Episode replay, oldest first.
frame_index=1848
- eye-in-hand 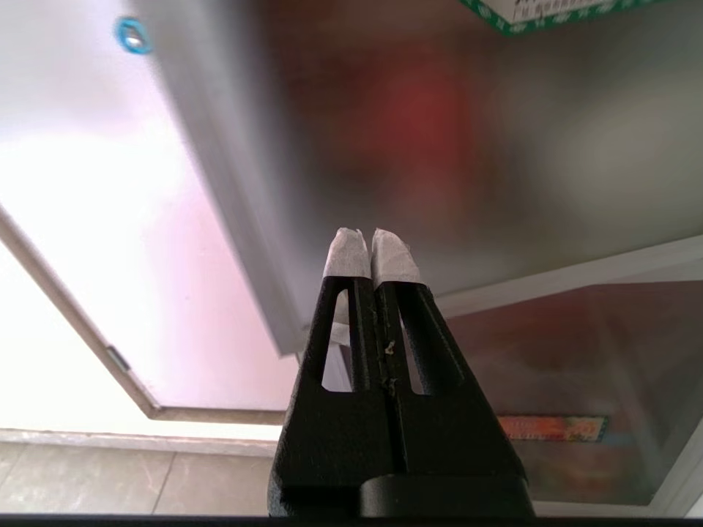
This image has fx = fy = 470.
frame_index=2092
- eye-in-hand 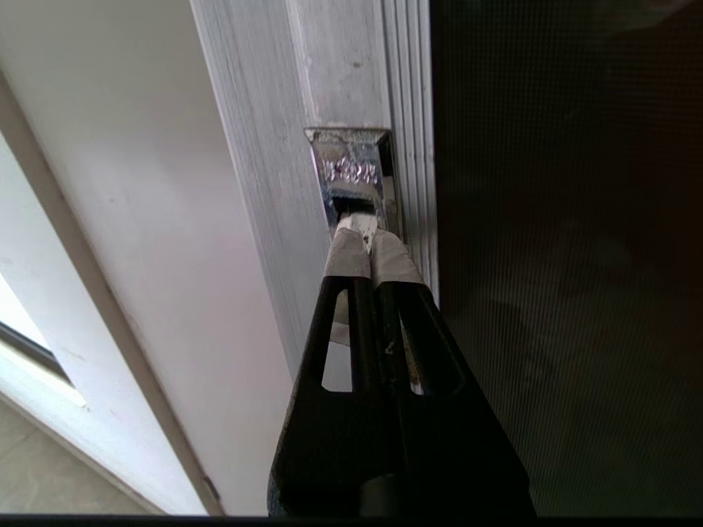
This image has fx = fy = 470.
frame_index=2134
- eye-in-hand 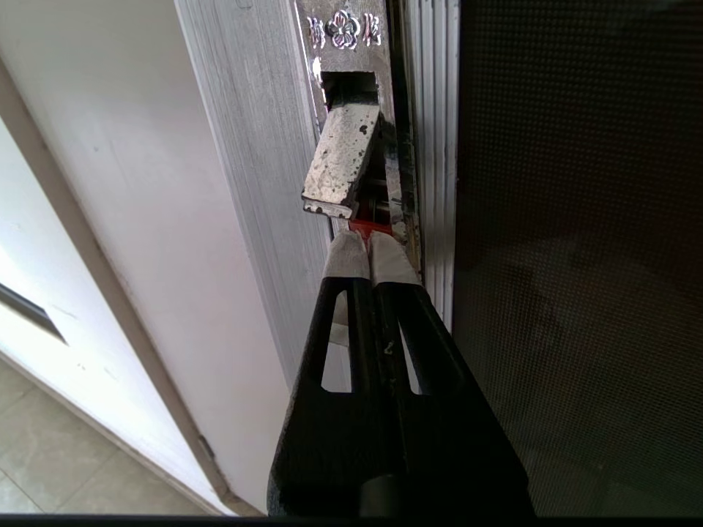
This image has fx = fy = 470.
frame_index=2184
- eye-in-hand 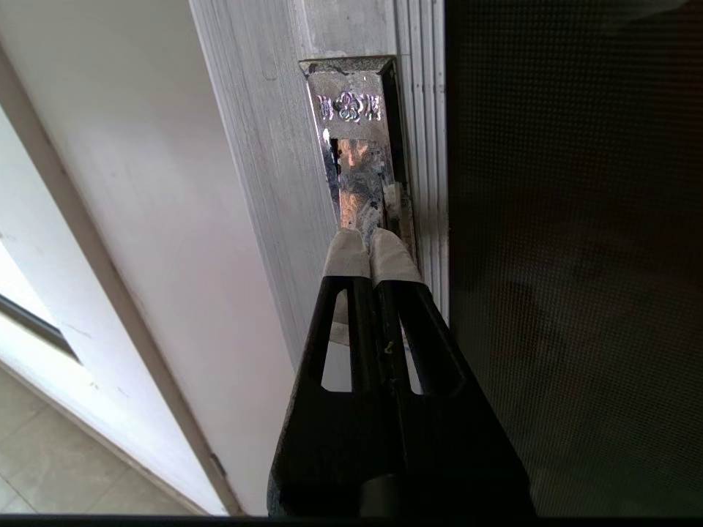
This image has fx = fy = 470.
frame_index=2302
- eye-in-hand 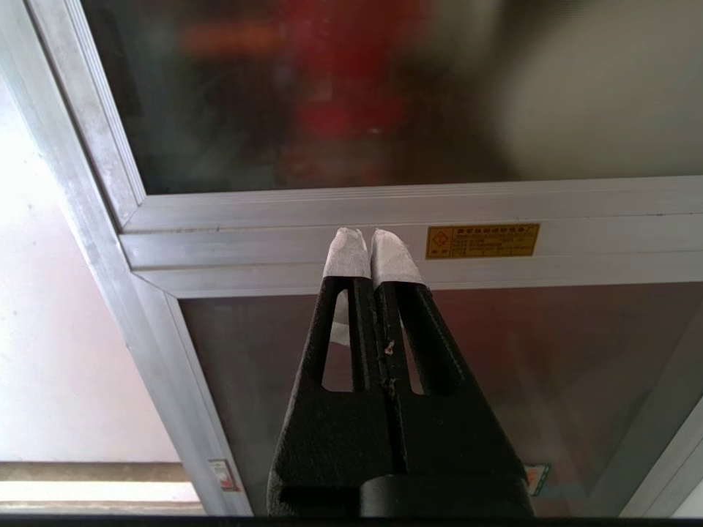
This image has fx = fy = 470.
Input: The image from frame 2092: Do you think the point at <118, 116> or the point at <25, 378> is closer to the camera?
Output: The point at <118, 116>.
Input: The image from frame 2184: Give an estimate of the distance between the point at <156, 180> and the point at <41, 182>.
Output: 26 cm.
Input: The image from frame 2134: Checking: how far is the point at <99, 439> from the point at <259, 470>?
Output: 99 cm.
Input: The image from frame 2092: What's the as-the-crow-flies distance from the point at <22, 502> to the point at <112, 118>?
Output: 177 cm.
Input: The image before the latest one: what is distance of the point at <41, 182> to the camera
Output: 69 cm.
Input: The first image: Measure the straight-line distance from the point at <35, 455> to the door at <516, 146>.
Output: 180 cm.
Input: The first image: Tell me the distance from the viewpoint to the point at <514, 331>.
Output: 65 cm.
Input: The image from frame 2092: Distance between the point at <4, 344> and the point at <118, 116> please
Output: 151 cm.
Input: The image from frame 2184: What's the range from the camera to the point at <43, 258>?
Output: 88 cm.
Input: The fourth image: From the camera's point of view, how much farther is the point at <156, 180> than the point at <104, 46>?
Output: 9 cm.
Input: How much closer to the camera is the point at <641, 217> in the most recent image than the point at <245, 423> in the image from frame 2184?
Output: 50 cm.
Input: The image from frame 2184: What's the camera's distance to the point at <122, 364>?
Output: 99 cm.
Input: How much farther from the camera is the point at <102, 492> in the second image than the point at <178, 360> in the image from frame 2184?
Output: 75 cm.
